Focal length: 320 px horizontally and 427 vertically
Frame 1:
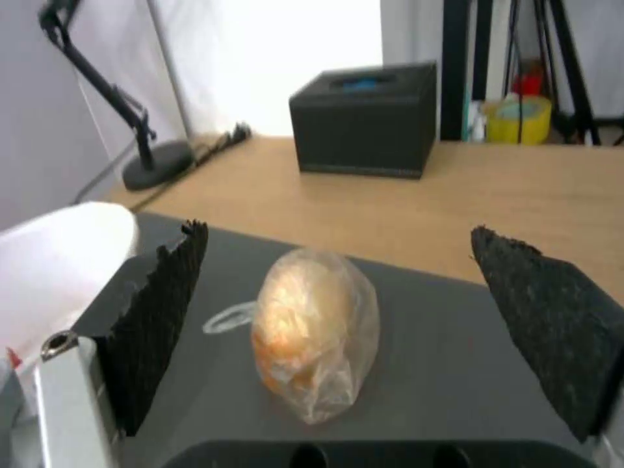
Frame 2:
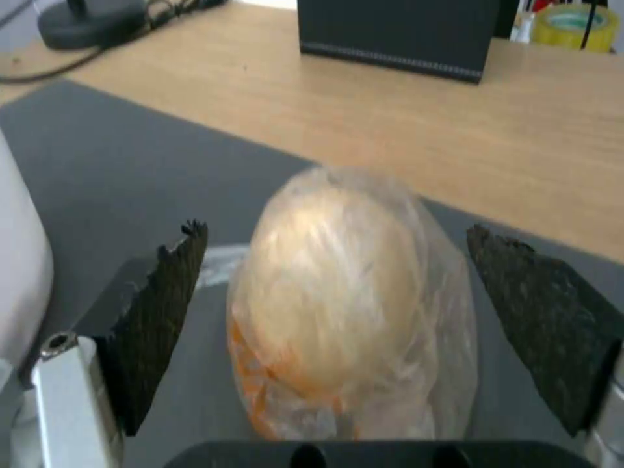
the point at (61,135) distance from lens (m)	0.289
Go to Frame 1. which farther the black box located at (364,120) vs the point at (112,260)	black box located at (364,120)
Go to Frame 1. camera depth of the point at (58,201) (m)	0.898
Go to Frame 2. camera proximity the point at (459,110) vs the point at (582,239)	point at (582,239)
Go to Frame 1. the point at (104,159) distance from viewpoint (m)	1.028
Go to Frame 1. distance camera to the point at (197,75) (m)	0.761
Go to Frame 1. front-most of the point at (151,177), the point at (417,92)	point at (417,92)
